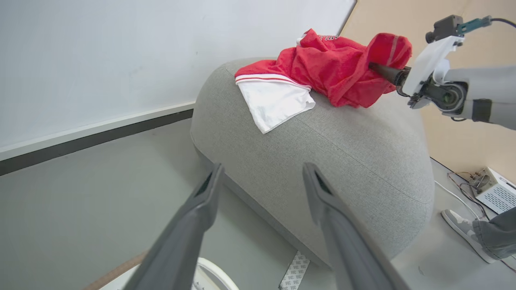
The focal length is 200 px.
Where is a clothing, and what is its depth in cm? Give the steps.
Pixel: (323, 65)
Edges: (242, 93), (411, 50)
Size in the image = sqrt((411 - 242)^2 + (93 - 50)^2) = 174 px
True size: about 30.8 cm
Distance from the camera = focal length * true size / size in the image = 200 * 30.8 / 174 = 35.4 cm
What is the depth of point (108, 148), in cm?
56.2
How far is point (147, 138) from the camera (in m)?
0.64
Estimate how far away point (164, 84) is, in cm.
61.6
